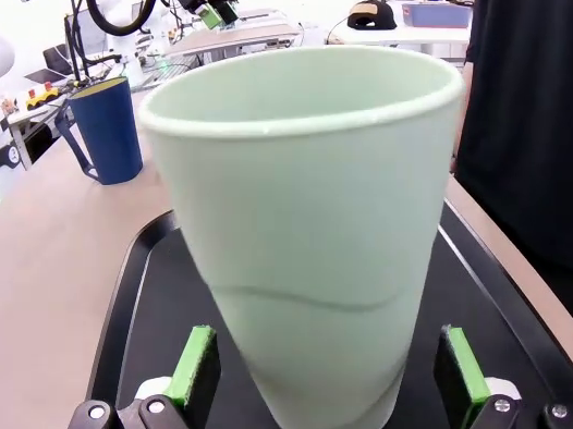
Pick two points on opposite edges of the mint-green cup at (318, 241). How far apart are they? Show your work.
True size ≈ 7.1 cm
Opposite edges: (177, 216), (428, 261)
Size in the image = √((428 − 177)² + (261 − 216)²) = 255 px
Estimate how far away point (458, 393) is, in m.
0.111
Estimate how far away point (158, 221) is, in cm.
32.4
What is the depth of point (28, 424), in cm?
17.4
